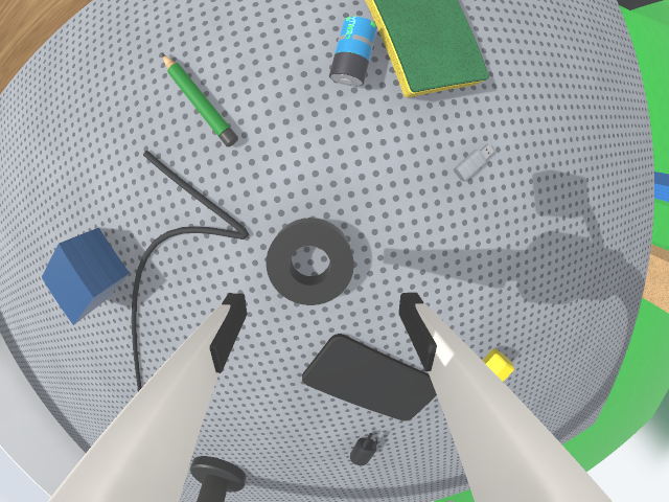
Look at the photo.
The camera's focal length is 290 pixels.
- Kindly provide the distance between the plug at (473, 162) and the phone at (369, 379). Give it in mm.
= 222
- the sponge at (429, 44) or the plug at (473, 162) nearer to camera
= sponge
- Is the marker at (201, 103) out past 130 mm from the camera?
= Yes.
